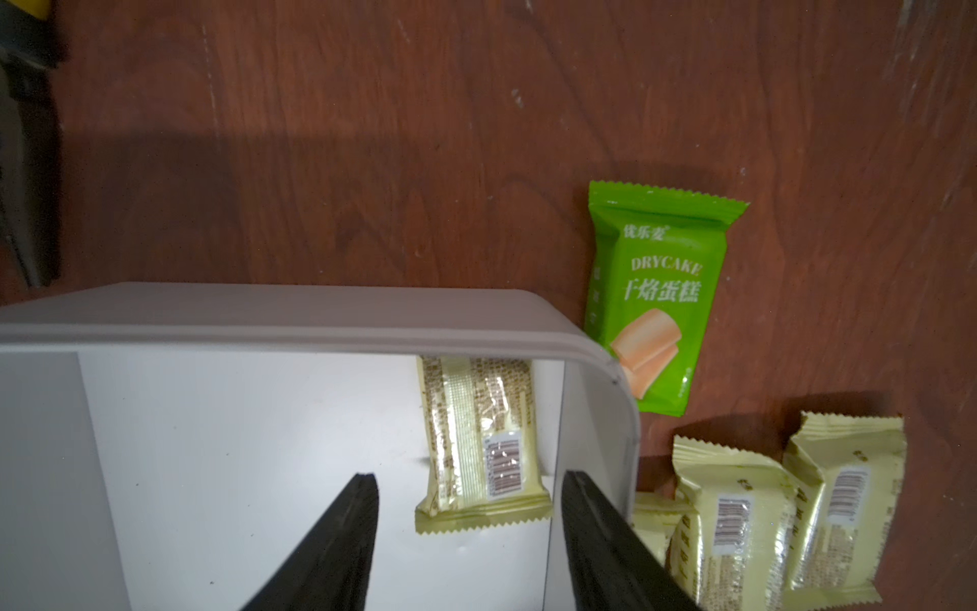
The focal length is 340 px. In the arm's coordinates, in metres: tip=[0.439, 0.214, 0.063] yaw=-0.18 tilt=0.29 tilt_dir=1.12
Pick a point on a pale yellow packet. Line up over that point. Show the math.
Pale yellow packet: pixel (477, 438)
Spot straight below the gripper: (470, 430)
Offset right in the picture: about 0.003 m
Offset up in the picture: about -0.004 m
Picture right, in the arm's axes = (cos(yaw), sin(yaw)) = (cos(-0.18), sin(-0.18)) = (0.984, -0.179)
Picture up, in the arm's axes = (-sin(yaw), cos(yaw)) = (0.179, 0.984)
Move = offset right * picture right + offset up * picture up = 0.003 * (0.984, -0.179) + (-0.004) * (0.179, 0.984) = (0.002, -0.004) m
Goal = tip + move = (0.439, 0.214) + (0.002, -0.004) = (0.441, 0.210) m
Distance to move = sqrt(0.002^2 + (-0.004)^2) = 0.004 m
Lined up before moving (within 0.02 m)? 0.004 < 0.02, so yes
